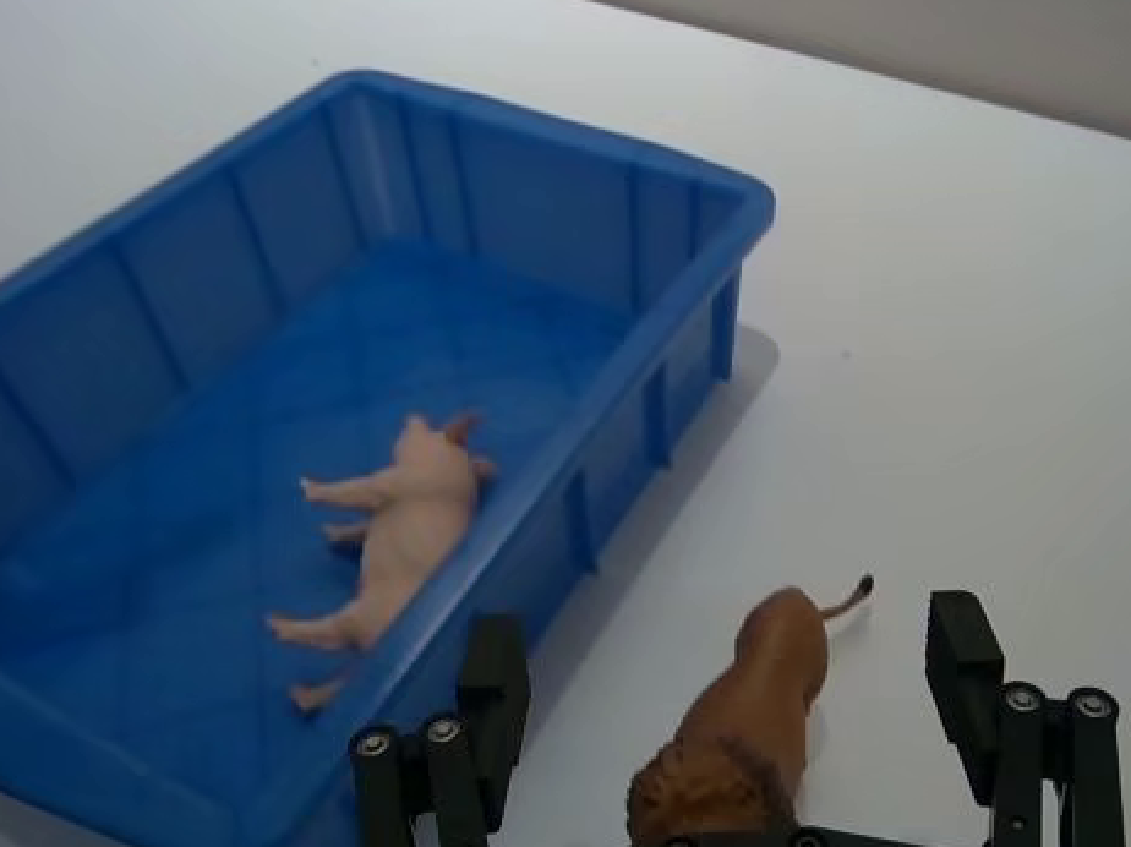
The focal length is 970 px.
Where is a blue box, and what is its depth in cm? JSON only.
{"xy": [728, 214], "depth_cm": 32.2}
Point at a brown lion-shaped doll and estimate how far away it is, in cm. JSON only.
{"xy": [750, 723], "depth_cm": 20.1}
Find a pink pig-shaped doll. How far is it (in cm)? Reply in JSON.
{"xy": [397, 534], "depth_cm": 26.5}
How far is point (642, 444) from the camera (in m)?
0.298
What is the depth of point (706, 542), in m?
0.301
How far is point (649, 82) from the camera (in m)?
0.514
